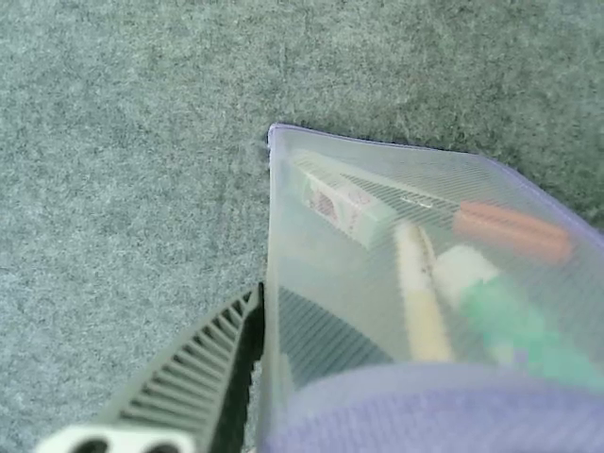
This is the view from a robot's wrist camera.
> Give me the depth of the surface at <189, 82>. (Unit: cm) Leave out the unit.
24.6
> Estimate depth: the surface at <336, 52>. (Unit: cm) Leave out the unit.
24.6
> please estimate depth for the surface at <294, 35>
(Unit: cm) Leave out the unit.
24.5
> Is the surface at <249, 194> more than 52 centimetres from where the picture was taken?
no
